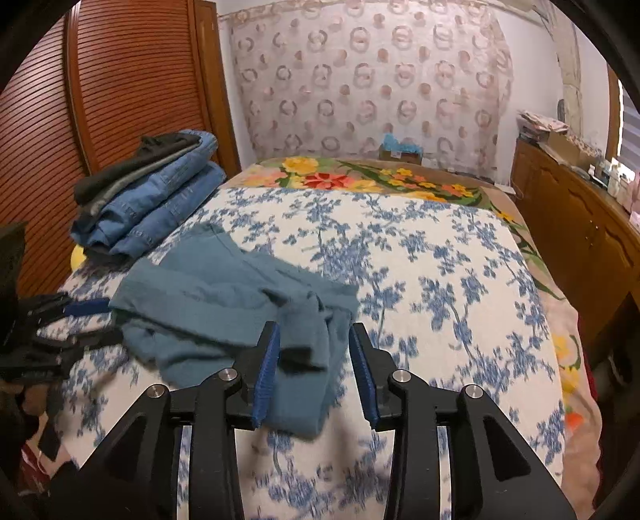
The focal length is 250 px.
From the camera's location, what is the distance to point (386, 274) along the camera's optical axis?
23.2 centimetres

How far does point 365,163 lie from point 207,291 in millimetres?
1283

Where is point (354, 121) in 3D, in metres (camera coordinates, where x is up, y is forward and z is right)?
(1.161, 1.723, 0.329)

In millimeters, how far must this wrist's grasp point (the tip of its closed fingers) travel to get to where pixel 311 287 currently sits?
87

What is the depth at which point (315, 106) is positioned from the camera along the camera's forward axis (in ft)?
5.649

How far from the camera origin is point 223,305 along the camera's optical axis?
0.187 metres

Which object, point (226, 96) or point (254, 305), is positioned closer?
point (254, 305)

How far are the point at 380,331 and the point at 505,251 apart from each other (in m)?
0.203

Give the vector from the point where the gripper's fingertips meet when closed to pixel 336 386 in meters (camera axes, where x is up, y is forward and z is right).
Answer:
(-0.047, 0.025, 0.015)

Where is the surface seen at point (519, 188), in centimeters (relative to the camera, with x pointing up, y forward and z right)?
(61.2, 138.1, 164.1)

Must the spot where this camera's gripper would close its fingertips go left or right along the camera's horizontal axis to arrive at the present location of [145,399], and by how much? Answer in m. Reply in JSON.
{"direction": "left", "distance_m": 0.054}

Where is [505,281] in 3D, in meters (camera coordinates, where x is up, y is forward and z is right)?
(-0.017, 0.204, 0.204)

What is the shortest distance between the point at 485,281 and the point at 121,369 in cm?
36.8

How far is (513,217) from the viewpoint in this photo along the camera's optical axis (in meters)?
0.795

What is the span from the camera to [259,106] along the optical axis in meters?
1.829

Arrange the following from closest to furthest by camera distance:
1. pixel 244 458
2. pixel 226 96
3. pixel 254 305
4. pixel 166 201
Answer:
1. pixel 244 458
2. pixel 254 305
3. pixel 166 201
4. pixel 226 96

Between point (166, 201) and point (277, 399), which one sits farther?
point (166, 201)

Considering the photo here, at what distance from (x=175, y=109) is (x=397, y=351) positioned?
127.1 centimetres

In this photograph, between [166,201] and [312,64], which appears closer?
[166,201]

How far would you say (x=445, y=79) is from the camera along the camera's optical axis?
1.235 m

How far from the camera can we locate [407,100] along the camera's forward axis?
147.5 cm

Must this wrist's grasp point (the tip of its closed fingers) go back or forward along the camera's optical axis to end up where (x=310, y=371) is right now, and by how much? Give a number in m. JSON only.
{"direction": "forward", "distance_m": 0.021}

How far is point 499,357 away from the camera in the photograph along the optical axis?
0.480 ft

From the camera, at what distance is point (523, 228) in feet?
2.368

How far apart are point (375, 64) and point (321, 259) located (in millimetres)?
1924

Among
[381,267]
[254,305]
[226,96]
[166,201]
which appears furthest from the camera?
[226,96]

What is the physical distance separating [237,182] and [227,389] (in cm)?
124.6
